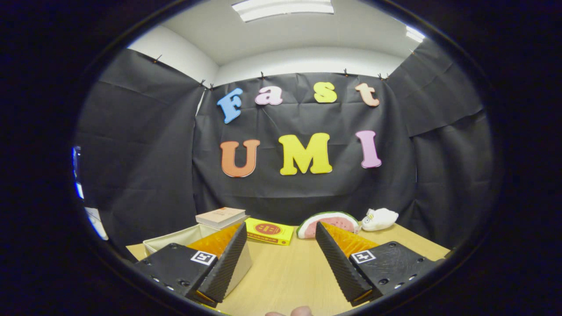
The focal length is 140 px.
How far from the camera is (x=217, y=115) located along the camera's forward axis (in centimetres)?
109.8

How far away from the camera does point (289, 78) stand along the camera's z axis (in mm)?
1057

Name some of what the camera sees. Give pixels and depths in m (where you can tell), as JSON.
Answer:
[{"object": "yellow packet", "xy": [268, 231], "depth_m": 0.597}, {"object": "book", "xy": [221, 217], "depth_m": 0.655}, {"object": "worktop", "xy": [285, 272]}, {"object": "storage box", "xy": [175, 240]}]

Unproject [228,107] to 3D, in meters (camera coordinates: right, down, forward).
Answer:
(-0.502, -0.536, 1.090)

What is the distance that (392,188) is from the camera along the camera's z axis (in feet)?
2.704

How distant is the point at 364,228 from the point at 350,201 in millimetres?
321

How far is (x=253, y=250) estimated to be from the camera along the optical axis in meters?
0.476

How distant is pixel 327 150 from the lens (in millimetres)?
956

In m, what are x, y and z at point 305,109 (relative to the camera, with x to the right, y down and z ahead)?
(0.158, -0.452, 1.015)

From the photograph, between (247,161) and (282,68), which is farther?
(282,68)

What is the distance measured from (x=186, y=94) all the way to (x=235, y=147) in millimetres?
771

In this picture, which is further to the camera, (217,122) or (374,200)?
(217,122)

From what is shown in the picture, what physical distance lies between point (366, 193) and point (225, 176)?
106.5cm

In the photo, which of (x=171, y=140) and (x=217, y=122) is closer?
(x=171, y=140)

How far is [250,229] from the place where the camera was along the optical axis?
58.4 cm

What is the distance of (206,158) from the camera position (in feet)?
3.368

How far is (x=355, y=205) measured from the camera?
34.17 inches

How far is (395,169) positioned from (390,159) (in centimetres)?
10.4
